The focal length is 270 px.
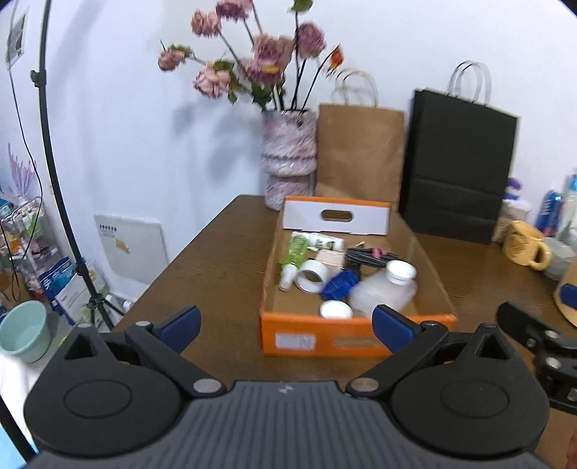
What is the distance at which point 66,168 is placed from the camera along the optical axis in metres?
0.93

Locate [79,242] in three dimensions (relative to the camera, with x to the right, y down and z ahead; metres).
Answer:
(-1.135, 0.006, 1.154)

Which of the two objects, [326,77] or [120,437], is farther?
[326,77]

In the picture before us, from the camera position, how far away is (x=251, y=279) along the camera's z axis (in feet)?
1.45

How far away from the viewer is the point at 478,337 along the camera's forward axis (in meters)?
0.07

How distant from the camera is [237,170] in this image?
768 mm

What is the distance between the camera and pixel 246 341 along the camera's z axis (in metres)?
0.33

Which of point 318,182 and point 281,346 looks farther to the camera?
point 318,182

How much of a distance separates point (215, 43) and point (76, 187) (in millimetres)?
925

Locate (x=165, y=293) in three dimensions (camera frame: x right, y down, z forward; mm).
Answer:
(-198, 84, 402)

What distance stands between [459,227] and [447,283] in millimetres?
211

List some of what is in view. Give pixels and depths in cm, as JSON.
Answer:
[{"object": "orange cardboard box", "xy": [324, 339], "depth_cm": 28.5}, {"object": "brown paper bag", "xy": [361, 155], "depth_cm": 59.8}, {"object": "green bottle", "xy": [296, 249], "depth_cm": 46.3}, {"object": "white lid", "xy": [335, 310], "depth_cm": 35.6}, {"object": "brown table", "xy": [217, 267], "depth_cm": 46.7}, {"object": "black paper bag", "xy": [458, 169], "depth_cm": 50.7}]

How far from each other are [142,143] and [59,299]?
87.9 cm

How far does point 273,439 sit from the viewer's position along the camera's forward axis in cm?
4.2

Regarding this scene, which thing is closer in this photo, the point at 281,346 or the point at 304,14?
the point at 281,346

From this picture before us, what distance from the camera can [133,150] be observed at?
2.659 ft

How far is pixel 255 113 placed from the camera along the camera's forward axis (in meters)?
0.67

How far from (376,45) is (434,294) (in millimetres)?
581
